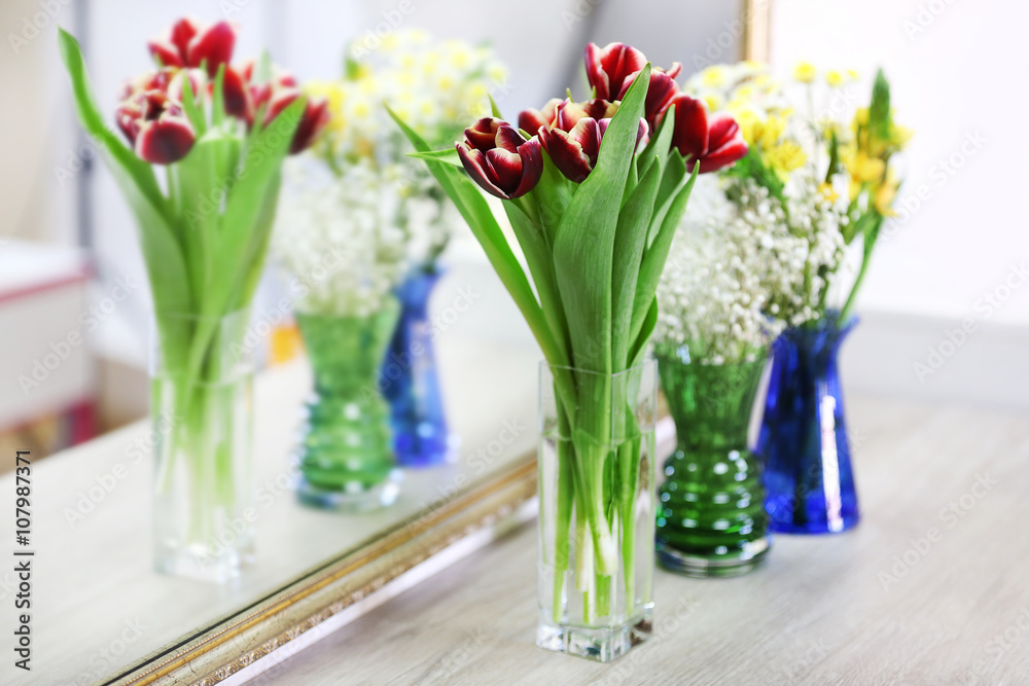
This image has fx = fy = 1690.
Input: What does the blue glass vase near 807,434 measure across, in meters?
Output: Maybe 0.072 m.
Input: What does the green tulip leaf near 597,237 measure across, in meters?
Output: Maybe 0.036 m.
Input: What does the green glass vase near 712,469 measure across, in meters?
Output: Maybe 0.074 m.
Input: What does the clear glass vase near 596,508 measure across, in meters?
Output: Maybe 0.079 m.
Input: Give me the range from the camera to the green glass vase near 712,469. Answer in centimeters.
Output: Approximately 130.8 cm.
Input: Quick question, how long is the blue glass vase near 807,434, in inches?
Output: Probably 6.9 in.
